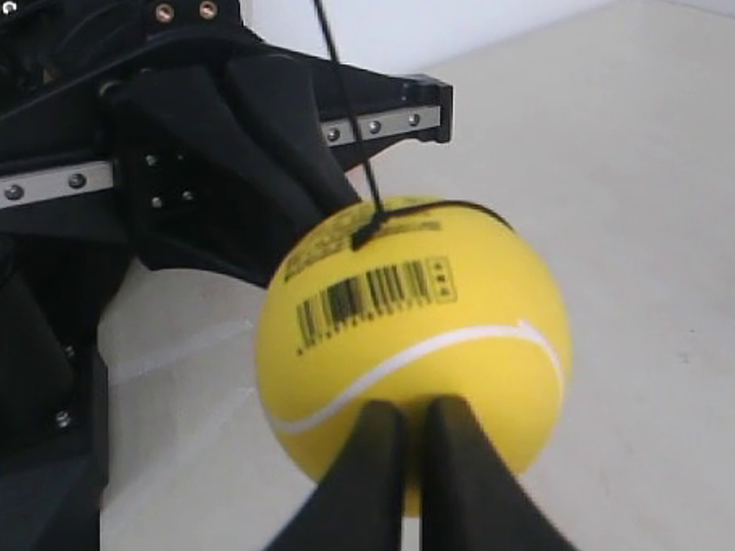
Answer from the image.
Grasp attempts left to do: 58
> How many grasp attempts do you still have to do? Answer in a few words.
58 grasp attempts
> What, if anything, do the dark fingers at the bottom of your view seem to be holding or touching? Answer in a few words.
the yellow ball
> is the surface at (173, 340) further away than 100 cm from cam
nope
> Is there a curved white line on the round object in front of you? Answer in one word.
Yes
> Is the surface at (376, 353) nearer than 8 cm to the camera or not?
nope
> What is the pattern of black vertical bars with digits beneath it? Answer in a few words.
a barcode
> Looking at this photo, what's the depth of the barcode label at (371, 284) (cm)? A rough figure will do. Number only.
12
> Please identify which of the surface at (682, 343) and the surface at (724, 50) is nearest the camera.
surface at (682, 343)
